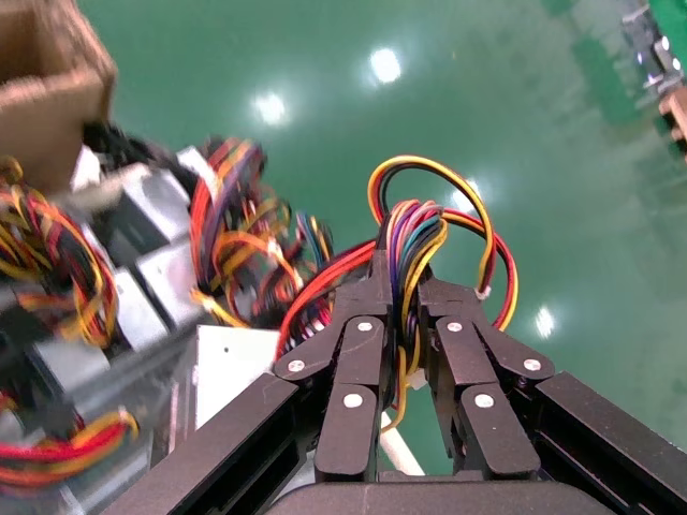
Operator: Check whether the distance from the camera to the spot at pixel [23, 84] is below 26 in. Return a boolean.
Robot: true
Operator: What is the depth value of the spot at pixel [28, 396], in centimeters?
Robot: I'd estimate 34.0 cm.
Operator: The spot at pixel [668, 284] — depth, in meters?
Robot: Approximately 3.718 m.
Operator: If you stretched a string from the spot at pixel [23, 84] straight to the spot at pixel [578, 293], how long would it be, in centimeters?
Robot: 300.0 cm
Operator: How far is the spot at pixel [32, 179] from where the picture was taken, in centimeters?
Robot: Looks like 44.7 cm.
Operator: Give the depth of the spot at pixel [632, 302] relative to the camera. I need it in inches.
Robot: Depth: 127.5 in.
